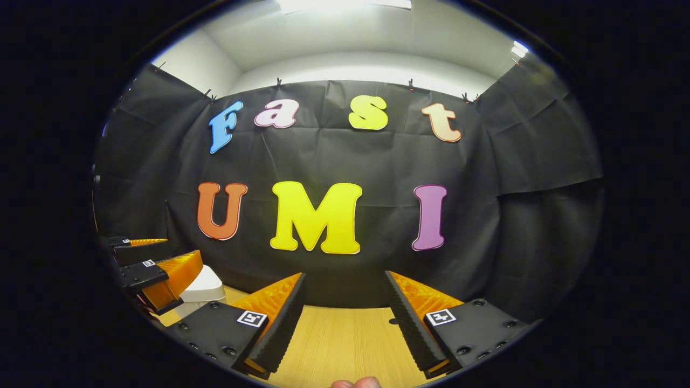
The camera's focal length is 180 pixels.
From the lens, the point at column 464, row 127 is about 28.7 in away.
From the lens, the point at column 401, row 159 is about 26.9 in away.
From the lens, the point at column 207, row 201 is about 23.9 in away.
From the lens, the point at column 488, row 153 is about 26.6 in away.
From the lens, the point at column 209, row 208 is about 23.8 in away.
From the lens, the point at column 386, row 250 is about 24.0 in away.
